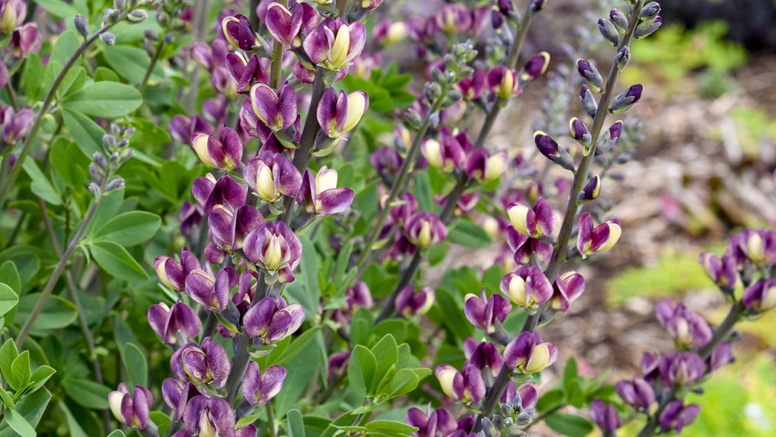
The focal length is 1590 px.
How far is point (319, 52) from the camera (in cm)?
59.8
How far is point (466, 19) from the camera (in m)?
0.856
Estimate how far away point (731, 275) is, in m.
0.788
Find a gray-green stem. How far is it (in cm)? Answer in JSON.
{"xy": [58, 272], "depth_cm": 66.1}
